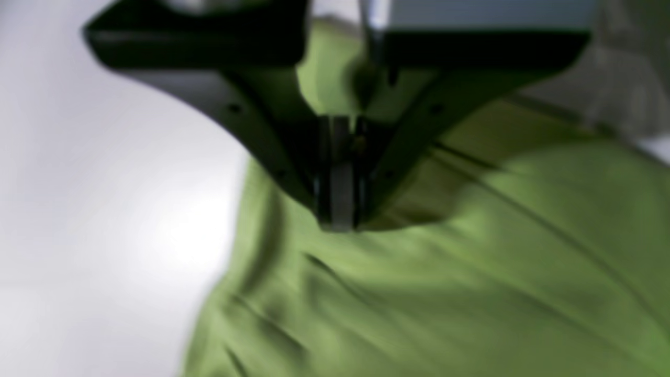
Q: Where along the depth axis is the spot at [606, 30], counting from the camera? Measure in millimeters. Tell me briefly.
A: In this image, the depth of the spot at [606, 30] is roughly 101 mm.
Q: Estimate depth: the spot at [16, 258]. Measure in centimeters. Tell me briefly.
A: The camera sees the spot at [16, 258] at a depth of 20.3 cm.
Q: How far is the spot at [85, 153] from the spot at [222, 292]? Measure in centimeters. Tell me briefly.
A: Measured point to point, the spot at [85, 153] and the spot at [222, 292] are 13.9 cm apart.
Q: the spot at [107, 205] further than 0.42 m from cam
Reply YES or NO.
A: NO
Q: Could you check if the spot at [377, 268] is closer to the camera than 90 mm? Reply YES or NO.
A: NO
